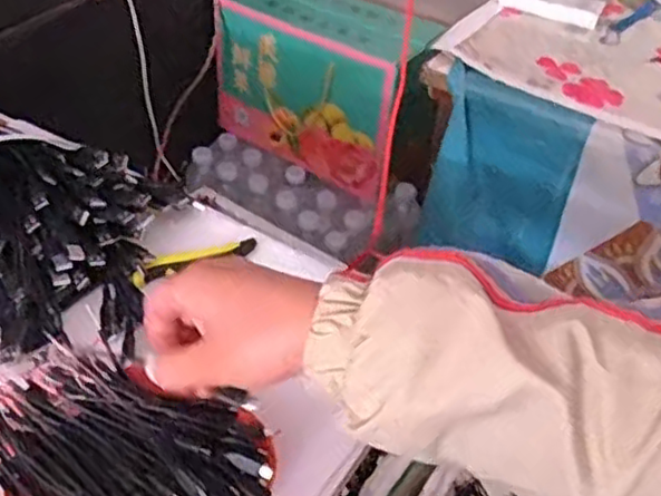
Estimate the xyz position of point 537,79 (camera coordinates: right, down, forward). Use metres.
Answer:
(0.233, -0.190, 0.831)

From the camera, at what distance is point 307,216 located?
3.555ft

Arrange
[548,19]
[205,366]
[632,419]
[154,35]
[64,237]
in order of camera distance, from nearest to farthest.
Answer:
[632,419] < [205,366] < [64,237] < [548,19] < [154,35]

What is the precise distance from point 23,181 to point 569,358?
0.46m

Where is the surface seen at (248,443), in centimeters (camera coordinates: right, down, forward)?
(-4.9, 11.5, 44.0)

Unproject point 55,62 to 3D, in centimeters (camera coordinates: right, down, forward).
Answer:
(-33.5, -22.5, 88.6)

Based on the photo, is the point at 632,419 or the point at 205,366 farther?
the point at 205,366

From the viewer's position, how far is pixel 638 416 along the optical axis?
0.34 m

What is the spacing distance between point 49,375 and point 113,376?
38mm

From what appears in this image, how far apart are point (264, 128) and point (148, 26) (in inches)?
9.87

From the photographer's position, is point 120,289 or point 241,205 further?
point 241,205

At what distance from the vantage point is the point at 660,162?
74.7cm

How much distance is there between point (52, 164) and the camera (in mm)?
627

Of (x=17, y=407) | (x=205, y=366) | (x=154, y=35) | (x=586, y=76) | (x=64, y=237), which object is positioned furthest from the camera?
(x=154, y=35)

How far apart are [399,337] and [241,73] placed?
0.88m

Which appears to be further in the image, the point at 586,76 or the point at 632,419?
the point at 586,76

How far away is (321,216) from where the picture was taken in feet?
3.76

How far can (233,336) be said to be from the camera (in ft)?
1.27

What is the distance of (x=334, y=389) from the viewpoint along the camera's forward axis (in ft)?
1.19

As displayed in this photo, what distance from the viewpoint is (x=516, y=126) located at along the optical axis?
81.5 cm

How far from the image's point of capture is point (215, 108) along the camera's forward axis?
1.19 meters

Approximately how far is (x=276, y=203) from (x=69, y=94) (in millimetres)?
341

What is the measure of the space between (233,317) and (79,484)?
132 millimetres
